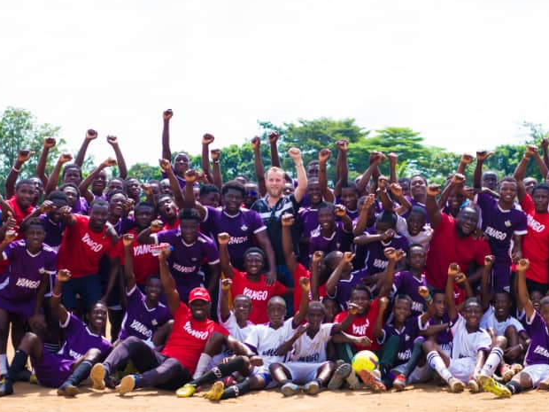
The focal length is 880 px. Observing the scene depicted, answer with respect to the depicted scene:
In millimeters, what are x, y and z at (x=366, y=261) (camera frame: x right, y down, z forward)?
(1123, 684, 10791)

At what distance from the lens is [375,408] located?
344 inches

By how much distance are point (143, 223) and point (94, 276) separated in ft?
2.88

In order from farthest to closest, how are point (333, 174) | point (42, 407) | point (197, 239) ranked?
point (333, 174)
point (197, 239)
point (42, 407)

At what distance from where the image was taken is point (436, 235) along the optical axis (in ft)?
35.0

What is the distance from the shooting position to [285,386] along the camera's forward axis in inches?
371

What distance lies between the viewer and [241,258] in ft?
35.8

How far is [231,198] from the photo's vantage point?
10810mm

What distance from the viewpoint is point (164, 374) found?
9663 mm

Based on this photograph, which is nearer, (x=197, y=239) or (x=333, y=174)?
(x=197, y=239)

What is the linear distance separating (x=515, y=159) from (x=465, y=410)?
4551 centimetres

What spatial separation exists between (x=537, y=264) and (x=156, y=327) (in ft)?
15.0

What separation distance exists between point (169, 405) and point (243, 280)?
2.13 metres

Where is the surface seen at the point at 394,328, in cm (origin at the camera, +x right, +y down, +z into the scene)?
(139, 142, 1018)

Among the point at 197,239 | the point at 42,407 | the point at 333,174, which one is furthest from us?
the point at 333,174

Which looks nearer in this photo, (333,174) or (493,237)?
(493,237)

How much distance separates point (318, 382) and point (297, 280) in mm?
1510

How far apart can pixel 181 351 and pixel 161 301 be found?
875 mm

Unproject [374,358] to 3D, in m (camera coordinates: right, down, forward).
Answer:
(1.10, 1.69, 9.73)

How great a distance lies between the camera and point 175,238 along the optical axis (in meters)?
10.7

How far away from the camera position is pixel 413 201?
11482 millimetres

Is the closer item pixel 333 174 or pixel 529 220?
pixel 529 220

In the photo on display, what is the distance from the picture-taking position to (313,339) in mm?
10051
